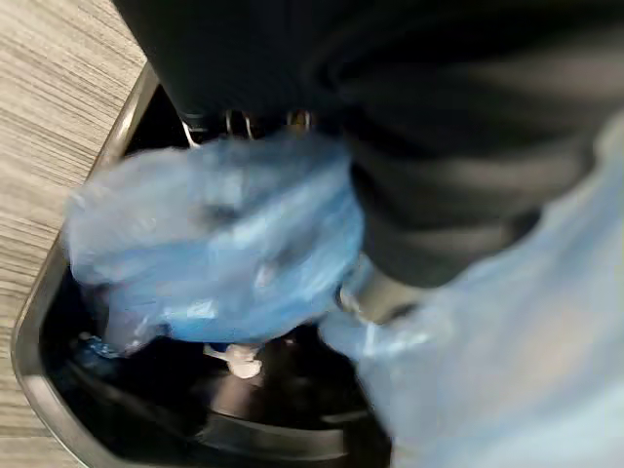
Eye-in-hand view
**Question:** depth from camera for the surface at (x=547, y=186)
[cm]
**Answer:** In camera coordinates, the surface at (x=547, y=186) has a depth of 5.8 centimeters.

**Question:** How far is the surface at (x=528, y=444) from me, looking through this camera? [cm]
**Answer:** From the lens, the surface at (x=528, y=444) is about 16.1 centimeters away.

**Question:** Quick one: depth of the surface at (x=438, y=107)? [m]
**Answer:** From where the picture was taken, the surface at (x=438, y=107) is about 0.046 meters away.

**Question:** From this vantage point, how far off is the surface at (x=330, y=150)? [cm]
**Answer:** The surface at (x=330, y=150) is at a depth of 9.2 centimeters.

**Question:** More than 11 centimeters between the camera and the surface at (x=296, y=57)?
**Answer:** No

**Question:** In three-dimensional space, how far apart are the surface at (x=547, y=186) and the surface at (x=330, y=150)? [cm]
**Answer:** Measured point to point, the surface at (x=547, y=186) and the surface at (x=330, y=150) are 5.5 centimeters apart.

